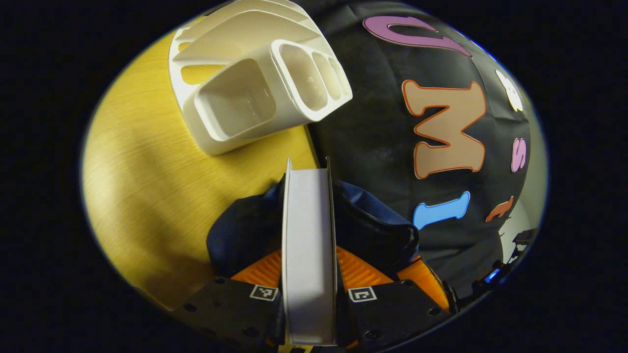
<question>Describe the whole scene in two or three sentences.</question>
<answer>A gripper with orange and dark parts holds a slim white book-like object upright at the bottom center of a round fisheye view. Behind it, a cream plastic holder with several compartments sits near the top. The left side shows a yellowish wood-look surface, and the right side is covered in black material with colorful letters on it, including a large U, M and I.</answer>
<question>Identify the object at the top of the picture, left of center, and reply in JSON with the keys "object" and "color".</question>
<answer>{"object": "plastic holder with several compartments", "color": "cream"}</answer>
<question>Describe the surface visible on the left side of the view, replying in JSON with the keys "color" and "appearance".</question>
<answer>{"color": "yellowish", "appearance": "smooth with a wood-like grain"}</answer>
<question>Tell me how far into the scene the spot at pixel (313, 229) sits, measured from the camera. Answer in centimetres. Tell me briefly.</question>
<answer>Somewhere near 12.6 centimeters.</answer>
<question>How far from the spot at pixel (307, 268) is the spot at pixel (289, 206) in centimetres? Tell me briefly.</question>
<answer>Roughly 6.2 centimeters.</answer>
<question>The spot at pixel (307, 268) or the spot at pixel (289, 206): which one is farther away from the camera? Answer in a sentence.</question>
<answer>The spot at pixel (289, 206), it's more distant.</answer>
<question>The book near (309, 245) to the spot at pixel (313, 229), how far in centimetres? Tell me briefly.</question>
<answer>1.6 centimeters or so.</answer>
